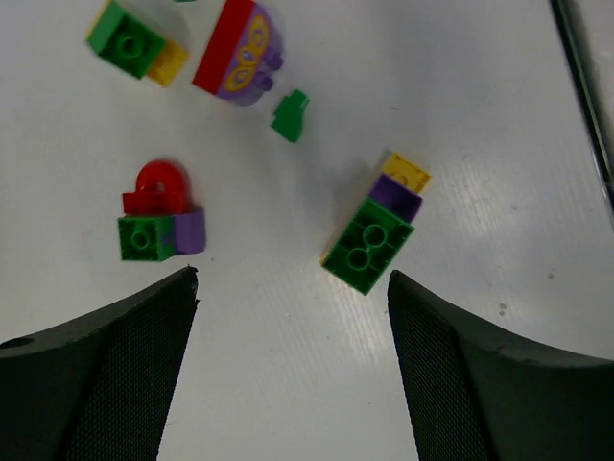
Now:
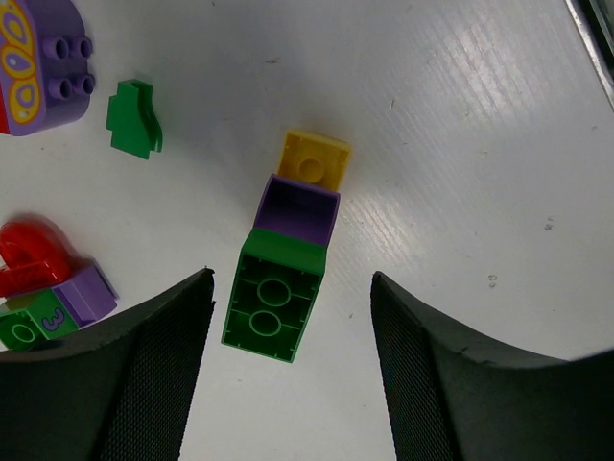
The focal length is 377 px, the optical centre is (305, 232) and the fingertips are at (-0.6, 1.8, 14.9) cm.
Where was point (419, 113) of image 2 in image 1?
[479, 169]
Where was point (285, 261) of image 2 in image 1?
[391, 214]
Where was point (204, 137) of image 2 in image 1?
[328, 142]
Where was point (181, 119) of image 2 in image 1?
[319, 126]
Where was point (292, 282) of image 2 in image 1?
[388, 232]
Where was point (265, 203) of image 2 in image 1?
[377, 184]
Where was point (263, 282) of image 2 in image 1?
[369, 226]
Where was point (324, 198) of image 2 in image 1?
[412, 196]
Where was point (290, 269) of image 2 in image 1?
[392, 220]
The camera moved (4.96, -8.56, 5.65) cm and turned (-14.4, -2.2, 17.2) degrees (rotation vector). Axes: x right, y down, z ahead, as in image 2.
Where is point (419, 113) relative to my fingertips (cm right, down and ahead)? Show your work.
Match in image 1: (479, 169)
Lens distortion: small
With the camera's turn undone = (479, 169) rotated by (14.4, 2.2, -17.2) degrees = (470, 5)
Shift in y = 5 - 113 = -108 px
Pixels from centre = 5 - 232 = -227 px
Depth = (focal length · move down - pixels from centre · move ahead) / shift = (377 · (-8.56) - (-227) · 5.65) / (-108) = (-3227.12 - (-1282.55)) / (-108) = -1944.57 / (-108) = 18.0 cm
Right of the camera = (x - centre x) · depth / focal length = (419 - 305) · 18.0 / 377 = 5.4 cm
Down from the camera = (y - centre y) · depth / focal length = (113 - 232) · 18.0 / 377 = -5.7 cm
Offset = (right, down, depth) - fingertips = (5.4, -5.7, 18.0) - (-0.6, 1.8, 14.9) = (6.0, -7.5, 3.1) cm
If I closed now, would that point be between the fingertips? no
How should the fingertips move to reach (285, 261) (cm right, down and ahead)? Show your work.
Match in image 1: (391, 214)
Lens distortion: small
With the camera's turn undone = (391, 214) rotated by (14.4, 2.2, -17.2) degrees = (387, 87)
Shift in y = 87 - 261 = -174 px
Pixels from centre = 87 - 232 = -145 px
Depth = (focal length · move down - pixels from centre · move ahead) / shift = (377 · (-8.56) - (-145) · 5.65) / (-174) = (-3227.12 - (-819.25)) / (-174) = -2407.87 / (-174) = 13.8 cm
Right of the camera = (x - centre x) · depth / focal length = (285 - 305) · 13.8 / 377 = -0.7 cm
Down from the camera = (y - centre y) · depth / focal length = (261 - 232) · 13.8 / 377 = 1.1 cm
Offset = (right, down, depth) - fingertips = (-0.7, 1.1, 13.8) - (-0.6, 1.8, 14.9) = (-0.1, -0.7, -1.1) cm
If I closed now, would that point be between the fingertips? maybe
